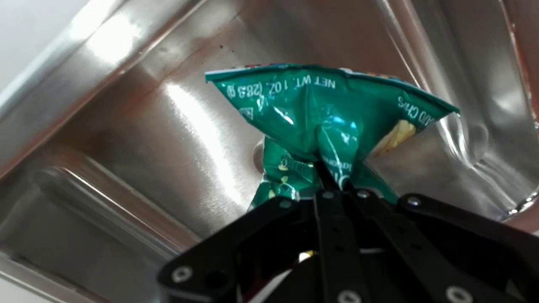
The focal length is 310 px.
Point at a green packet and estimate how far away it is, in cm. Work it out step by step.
Location: (337, 115)
Edges: (298, 160), (344, 68)
Size in pixels = √((344 − 298)² + (160 − 68)²) = 103 px
True size ≈ 4.9 cm
Depth = focal length × true size ÷ size in pixels = 310 × 4.9 ÷ 103 = 14.7 cm
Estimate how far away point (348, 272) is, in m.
0.077
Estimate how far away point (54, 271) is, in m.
0.290
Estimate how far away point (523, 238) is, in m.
0.096
